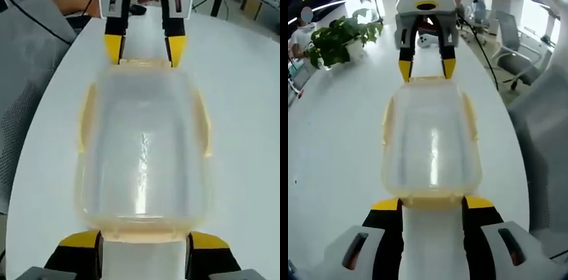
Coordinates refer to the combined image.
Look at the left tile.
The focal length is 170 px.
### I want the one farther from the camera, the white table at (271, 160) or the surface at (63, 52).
The surface at (63, 52).

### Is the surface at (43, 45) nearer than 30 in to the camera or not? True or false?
True.

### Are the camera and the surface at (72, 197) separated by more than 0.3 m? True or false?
False.

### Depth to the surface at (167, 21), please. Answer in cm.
16.0 cm.

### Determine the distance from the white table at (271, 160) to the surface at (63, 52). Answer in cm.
48.2 cm.

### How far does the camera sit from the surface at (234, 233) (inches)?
6.6 in.

